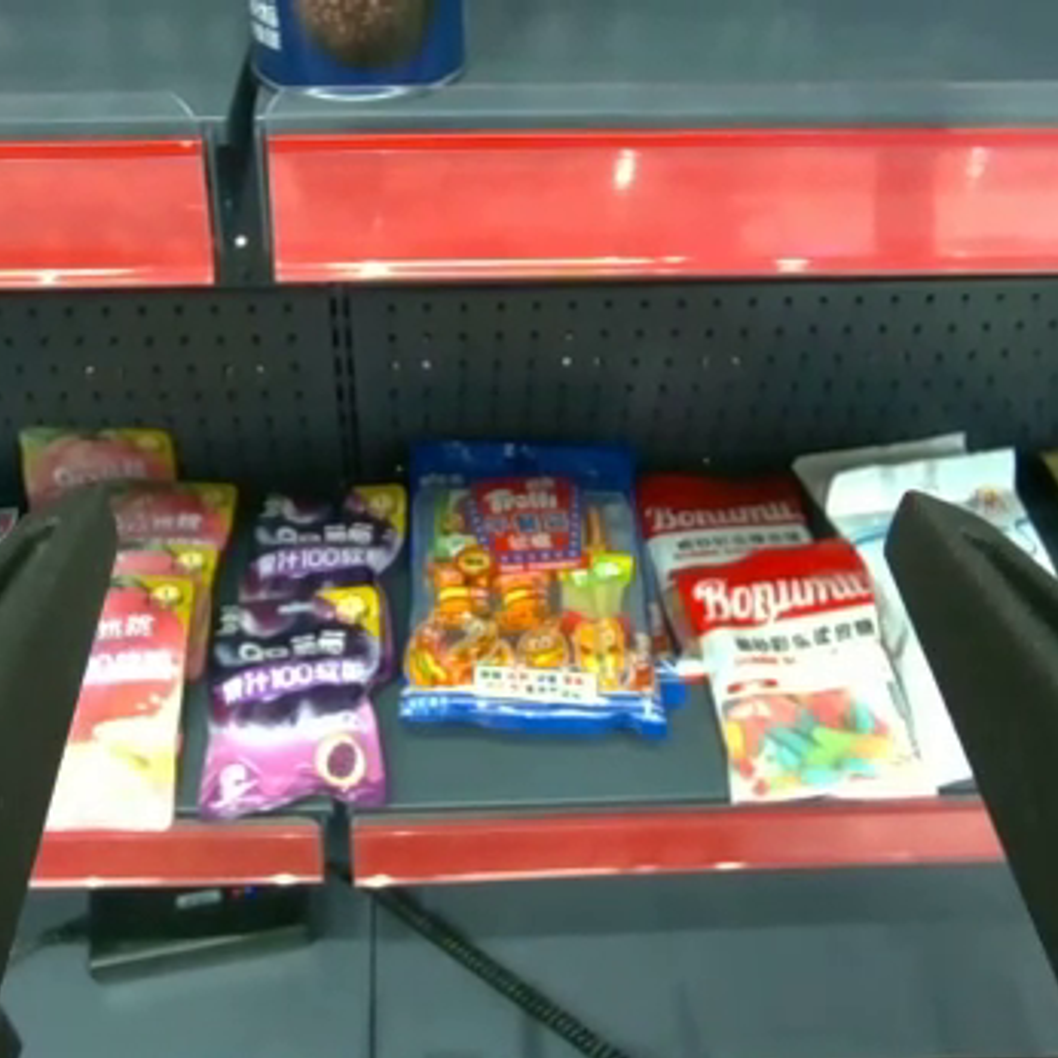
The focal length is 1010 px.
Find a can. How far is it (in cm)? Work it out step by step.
Location: (383, 62)
Opposite edges: (255, 48), (463, 48)
Size in pixels = 463 - 255 = 208 px
True size ≈ 6.0 cm
Depth = focal length × true size / size in pixels = 1010 × 6.0 / 208 = 29.1 cm
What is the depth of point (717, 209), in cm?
28.6
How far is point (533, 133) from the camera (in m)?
0.277
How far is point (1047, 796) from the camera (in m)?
0.095
